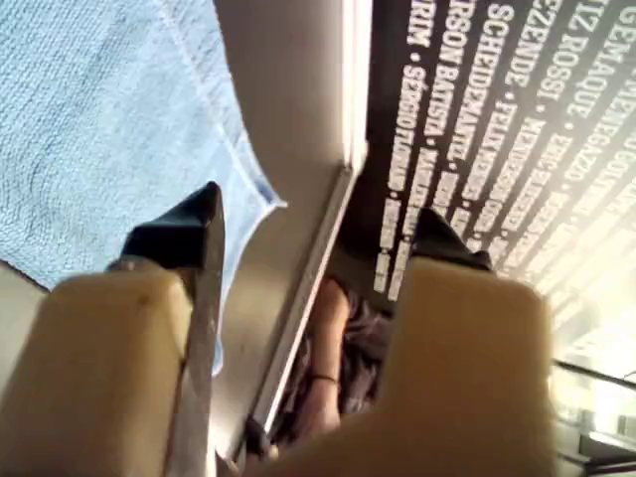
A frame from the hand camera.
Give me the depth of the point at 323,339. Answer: That's 1.19 m.
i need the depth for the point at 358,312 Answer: The camera is 1.35 m from the point at 358,312.
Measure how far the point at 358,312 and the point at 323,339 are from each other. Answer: approx 0.19 m
